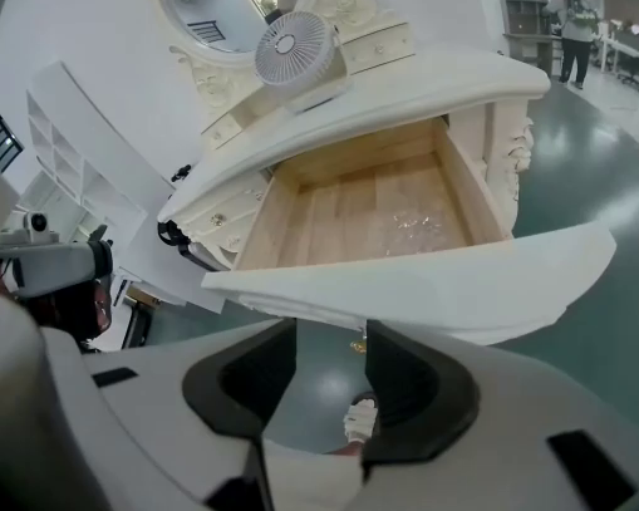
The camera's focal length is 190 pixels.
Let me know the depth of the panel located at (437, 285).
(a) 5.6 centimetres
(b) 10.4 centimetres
(b) 10.4 centimetres
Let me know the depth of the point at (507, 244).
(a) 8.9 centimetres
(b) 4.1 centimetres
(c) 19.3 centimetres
(a) 8.9 centimetres
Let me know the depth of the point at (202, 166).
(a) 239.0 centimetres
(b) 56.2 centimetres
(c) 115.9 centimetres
(b) 56.2 centimetres
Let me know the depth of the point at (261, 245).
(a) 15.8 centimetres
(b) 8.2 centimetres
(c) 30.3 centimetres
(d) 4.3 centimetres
(c) 30.3 centimetres
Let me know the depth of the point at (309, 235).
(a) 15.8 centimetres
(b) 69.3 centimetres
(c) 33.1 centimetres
(c) 33.1 centimetres
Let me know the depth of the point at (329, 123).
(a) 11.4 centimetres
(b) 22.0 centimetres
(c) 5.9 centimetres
(b) 22.0 centimetres
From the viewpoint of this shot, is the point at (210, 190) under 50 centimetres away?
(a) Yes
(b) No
(a) Yes
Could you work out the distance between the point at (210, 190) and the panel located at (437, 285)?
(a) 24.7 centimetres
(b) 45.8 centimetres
(b) 45.8 centimetres
